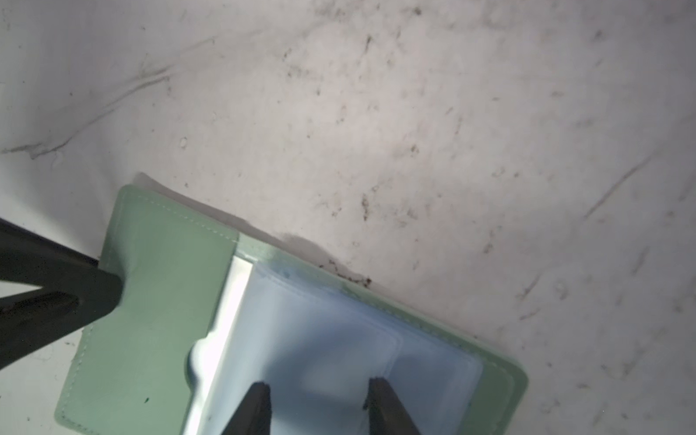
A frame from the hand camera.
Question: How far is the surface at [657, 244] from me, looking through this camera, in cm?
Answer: Looks like 8.6 cm.

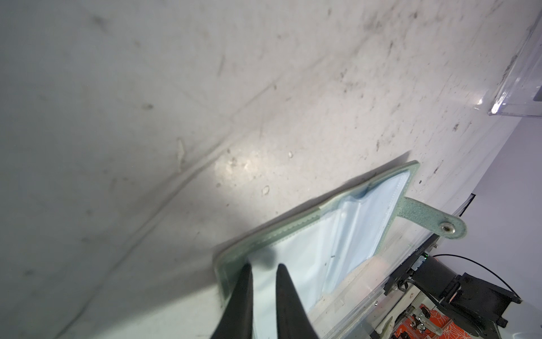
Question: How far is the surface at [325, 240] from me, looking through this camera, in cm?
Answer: Looks like 11.7 cm.

